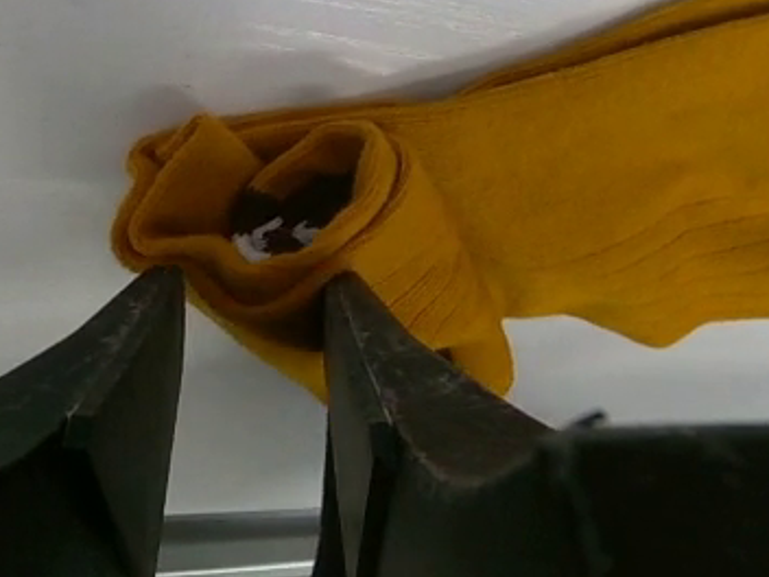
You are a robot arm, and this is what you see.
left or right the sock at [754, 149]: Right.
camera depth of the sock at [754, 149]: 6.7 in.
